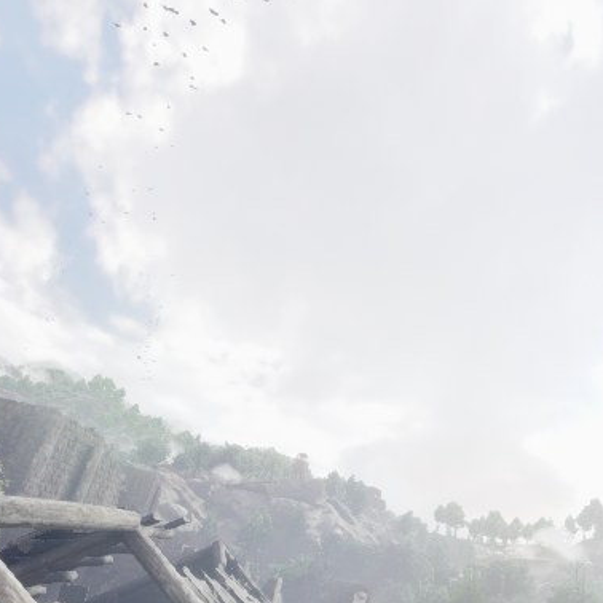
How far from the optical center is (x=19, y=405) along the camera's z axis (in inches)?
1266

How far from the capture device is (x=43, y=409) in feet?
103

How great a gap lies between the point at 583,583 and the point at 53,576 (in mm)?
38284

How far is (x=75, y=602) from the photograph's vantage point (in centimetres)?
1760

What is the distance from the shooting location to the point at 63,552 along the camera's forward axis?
413 inches

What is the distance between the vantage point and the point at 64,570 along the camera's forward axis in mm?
14026

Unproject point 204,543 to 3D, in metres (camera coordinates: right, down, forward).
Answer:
(-11.28, 29.62, 59.02)

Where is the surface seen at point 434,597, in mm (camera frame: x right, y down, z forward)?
(14783, 33146, 50586)

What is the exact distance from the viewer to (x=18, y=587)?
621cm

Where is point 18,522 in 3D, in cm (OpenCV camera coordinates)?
(-404, 331, 752)

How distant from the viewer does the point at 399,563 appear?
70098 mm

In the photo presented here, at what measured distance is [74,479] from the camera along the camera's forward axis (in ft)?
112

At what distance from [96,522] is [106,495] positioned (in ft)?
105

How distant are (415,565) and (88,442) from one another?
52.3 metres

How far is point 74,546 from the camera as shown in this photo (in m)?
10.5
